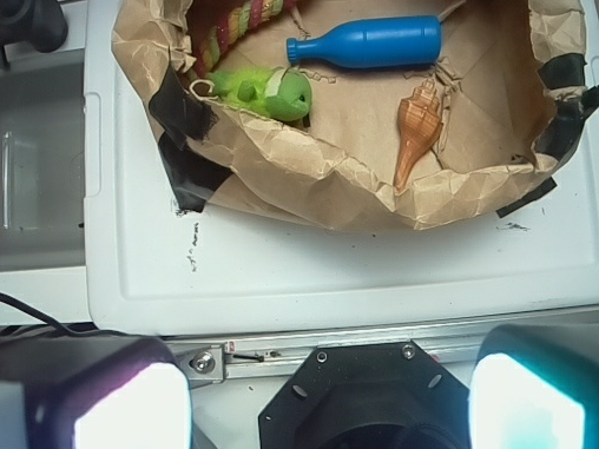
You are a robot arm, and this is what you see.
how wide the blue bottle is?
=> Around 3.4cm
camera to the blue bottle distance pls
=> Around 28.1cm
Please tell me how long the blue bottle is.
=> Around 11.6cm
